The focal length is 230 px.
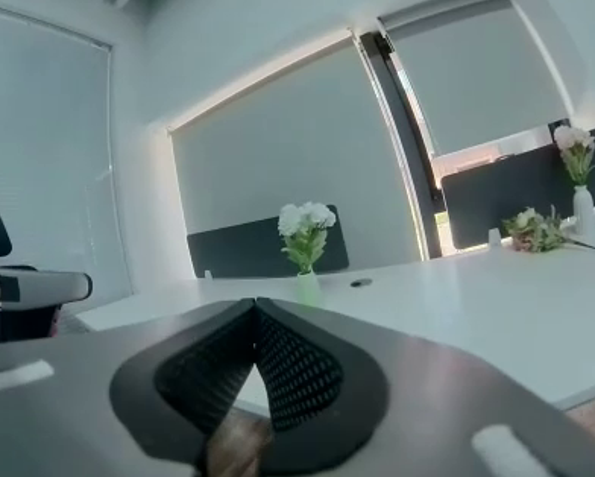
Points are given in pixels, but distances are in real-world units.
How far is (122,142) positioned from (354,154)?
1.243 meters

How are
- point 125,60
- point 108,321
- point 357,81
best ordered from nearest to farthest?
1. point 108,321
2. point 357,81
3. point 125,60

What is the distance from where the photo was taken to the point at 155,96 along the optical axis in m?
1.060

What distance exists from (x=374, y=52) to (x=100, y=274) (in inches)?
66.11

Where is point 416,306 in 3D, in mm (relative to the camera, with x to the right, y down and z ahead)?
(260, 154, 493)

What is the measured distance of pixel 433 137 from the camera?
787 mm

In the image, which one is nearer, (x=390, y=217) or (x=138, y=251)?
(x=390, y=217)

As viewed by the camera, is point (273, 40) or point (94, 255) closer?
point (273, 40)

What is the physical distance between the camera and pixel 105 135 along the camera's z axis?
91.0 cm

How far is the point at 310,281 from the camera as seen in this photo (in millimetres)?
519

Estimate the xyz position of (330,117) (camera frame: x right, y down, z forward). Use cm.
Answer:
(15.1, -50.4, 88.5)

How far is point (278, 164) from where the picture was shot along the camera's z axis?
3.330 feet

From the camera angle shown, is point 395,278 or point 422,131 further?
point 422,131

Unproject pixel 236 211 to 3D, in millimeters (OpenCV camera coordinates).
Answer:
(-317, -132, 1153)

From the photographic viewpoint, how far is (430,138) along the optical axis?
2.619 feet

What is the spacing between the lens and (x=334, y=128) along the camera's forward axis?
2.922ft

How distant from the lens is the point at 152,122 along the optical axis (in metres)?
1.104

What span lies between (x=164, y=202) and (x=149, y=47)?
113.7 cm

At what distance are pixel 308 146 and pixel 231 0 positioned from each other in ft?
3.084

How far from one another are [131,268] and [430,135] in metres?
1.520

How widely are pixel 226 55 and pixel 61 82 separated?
37.02 inches

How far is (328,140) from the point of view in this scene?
35.87 inches

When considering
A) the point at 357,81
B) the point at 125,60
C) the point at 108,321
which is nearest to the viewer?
the point at 108,321
